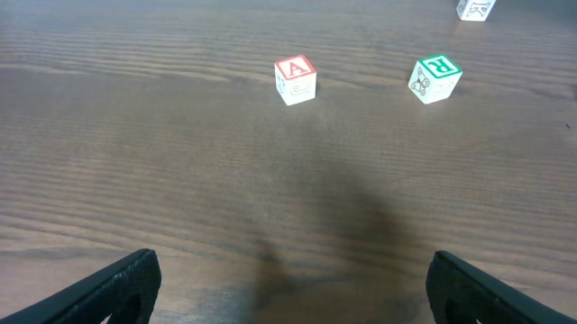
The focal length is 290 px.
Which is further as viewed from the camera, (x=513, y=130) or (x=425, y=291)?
(x=513, y=130)

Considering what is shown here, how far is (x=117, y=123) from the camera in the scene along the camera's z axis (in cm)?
26.7

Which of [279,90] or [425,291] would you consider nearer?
[425,291]

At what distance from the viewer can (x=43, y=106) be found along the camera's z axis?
0.922 feet

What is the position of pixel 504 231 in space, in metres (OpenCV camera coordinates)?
(0.150, 0.049, 0.203)

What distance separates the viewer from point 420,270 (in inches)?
7.45

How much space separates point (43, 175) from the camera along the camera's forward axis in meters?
0.24

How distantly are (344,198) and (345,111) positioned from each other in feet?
0.30

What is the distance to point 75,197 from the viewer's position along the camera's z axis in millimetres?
223

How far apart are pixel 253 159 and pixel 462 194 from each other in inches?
6.44

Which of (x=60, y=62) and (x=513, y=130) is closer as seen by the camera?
(x=513, y=130)

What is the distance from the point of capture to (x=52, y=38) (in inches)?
13.73

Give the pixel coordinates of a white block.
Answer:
(474,7)

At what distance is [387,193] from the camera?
0.22 m

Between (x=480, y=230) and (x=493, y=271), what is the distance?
0.03 m

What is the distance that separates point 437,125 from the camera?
0.852ft

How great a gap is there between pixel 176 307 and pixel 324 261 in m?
0.10

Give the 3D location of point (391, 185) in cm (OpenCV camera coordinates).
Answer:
(7.8, 1.8, 22.6)
